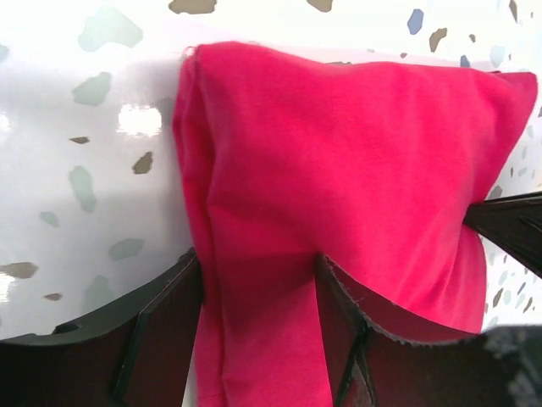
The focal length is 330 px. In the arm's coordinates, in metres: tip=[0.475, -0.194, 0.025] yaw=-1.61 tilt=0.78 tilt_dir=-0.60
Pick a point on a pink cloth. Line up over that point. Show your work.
Pink cloth: at (360, 163)
Where the gripper would land: (258, 260)
Gap right in the picture ≈ 0.037 m
Gap up in the picture ≈ 0.043 m
Picture right, in the arm's axes = (cos(yaw), sin(yaw)) = (cos(-1.61), sin(-1.61)) = (-0.039, -0.999)
Picture up, in the arm's axes = (-sin(yaw), cos(yaw)) = (0.999, -0.039)
Move = gap right × picture right + gap up × picture up = 0.037 × (-0.039, -0.999) + 0.043 × (0.999, -0.039) = (0.042, -0.039) m
Goal = tip + move = (0.475, -0.194) + (0.042, -0.039) = (0.517, -0.233) m
Distance to move = √(0.042² + (-0.039)²) = 0.057 m
Lined up before the move (within 0.02 m)? 0.057 ≥ 0.02, so no
